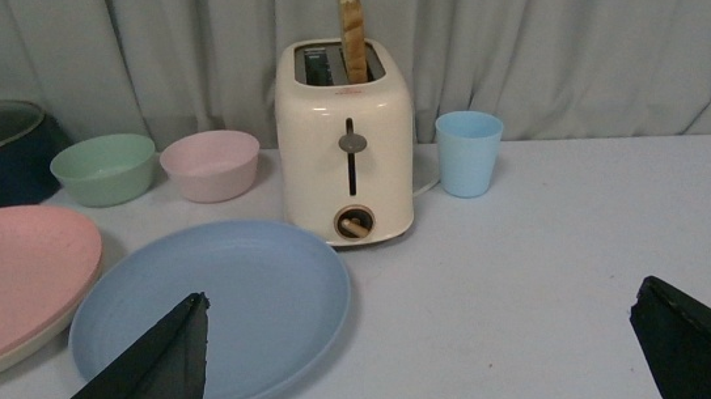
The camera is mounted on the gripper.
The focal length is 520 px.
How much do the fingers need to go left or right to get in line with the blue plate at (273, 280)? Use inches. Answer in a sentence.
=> For the fingers to line up with the blue plate, the hand should shift 3.5 inches left.
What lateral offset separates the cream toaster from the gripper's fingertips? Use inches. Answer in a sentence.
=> Relative to the jaws, the side-to-side position of the cream toaster is 0.7 inches left.
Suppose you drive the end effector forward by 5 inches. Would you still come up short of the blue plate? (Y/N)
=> Y
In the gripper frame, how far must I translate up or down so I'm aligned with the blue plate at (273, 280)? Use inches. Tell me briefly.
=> Go 10.2 inches down.
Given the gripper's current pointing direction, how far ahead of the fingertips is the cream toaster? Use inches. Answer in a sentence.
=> Projected onto the approach axis, the distance from the fingertips to the cream toaster comes to 13.7 inches.
